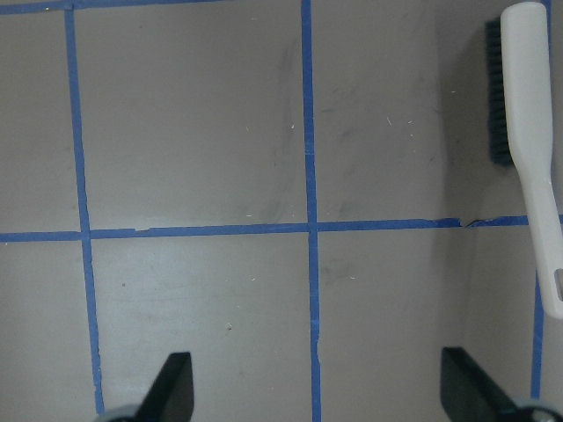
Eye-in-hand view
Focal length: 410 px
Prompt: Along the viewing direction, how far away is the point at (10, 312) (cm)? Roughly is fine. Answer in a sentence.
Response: Looking through the camera, the point at (10, 312) is about 45 cm away.

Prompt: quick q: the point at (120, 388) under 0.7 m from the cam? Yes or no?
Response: yes

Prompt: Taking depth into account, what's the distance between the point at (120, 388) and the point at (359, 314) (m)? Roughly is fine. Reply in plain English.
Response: Straight-line distance, the point at (120, 388) to the point at (359, 314): 0.28 m.

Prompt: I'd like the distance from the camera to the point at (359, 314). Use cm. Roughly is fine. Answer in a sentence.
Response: The distance between the lens and the point at (359, 314) is 44 cm.

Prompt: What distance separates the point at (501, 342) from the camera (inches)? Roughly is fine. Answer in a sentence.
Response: The distance between the lens and the point at (501, 342) is 17 in.

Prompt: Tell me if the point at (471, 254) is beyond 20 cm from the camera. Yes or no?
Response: yes

